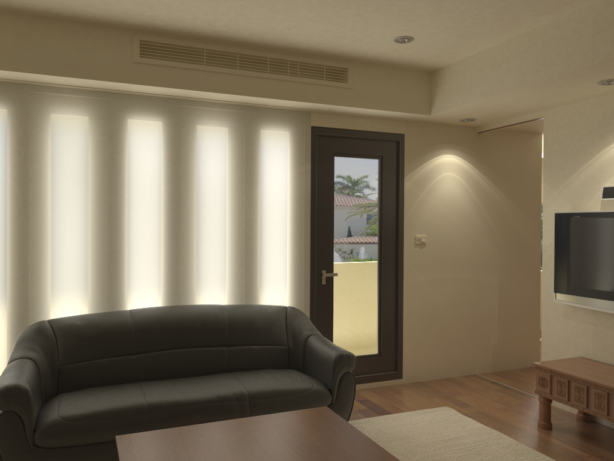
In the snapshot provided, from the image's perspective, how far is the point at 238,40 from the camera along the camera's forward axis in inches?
163

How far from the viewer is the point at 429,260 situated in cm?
537

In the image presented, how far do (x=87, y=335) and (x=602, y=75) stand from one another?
13.1ft

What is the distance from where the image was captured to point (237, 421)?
2928 millimetres

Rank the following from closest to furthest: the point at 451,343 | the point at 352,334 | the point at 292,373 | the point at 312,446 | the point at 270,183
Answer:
the point at 312,446, the point at 292,373, the point at 270,183, the point at 352,334, the point at 451,343

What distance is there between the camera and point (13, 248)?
3904 millimetres

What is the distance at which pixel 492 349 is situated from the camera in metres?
5.71

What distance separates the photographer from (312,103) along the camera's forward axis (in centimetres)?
454

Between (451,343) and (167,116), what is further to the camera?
(451,343)

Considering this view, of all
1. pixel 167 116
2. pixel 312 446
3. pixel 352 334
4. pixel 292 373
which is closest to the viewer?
pixel 312 446

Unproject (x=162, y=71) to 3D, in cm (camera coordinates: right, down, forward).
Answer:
(-109, -121, 404)

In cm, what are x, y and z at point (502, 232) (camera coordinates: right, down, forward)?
(211, 2, 574)

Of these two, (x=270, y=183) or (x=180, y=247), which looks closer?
(x=180, y=247)

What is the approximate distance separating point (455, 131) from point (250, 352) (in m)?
3.08

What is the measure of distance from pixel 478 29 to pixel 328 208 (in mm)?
1963

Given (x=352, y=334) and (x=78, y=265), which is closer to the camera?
(x=78, y=265)

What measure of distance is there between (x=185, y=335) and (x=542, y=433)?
279 cm

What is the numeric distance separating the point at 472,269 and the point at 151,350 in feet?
11.1

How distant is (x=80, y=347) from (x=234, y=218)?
1.58m

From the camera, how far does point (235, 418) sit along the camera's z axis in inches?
138

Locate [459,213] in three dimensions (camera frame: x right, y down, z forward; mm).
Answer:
(1582, -171, 5513)

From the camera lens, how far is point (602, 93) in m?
4.13

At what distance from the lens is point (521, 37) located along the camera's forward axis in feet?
13.0
